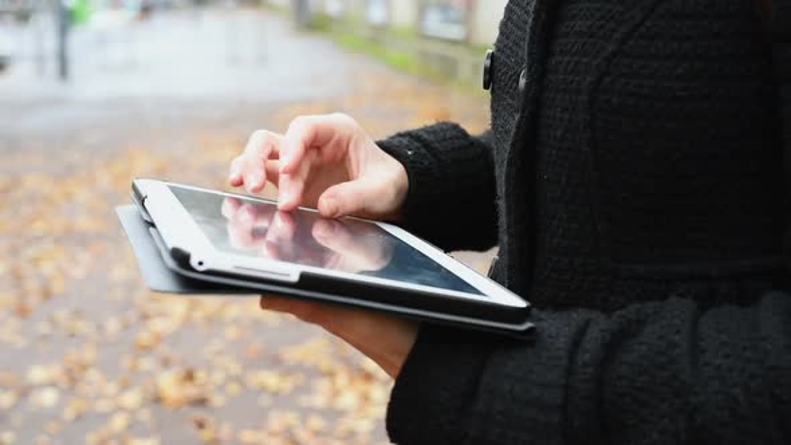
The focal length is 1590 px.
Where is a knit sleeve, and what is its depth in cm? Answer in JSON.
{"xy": [448, 185], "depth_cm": 116.5}
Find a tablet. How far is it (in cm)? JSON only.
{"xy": [318, 258], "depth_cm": 90.6}
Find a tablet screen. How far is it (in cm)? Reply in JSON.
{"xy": [311, 239], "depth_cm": 96.6}
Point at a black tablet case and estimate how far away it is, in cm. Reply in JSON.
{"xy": [228, 286], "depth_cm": 85.1}
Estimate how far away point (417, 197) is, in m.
1.146
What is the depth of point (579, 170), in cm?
90.9
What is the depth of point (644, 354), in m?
0.866
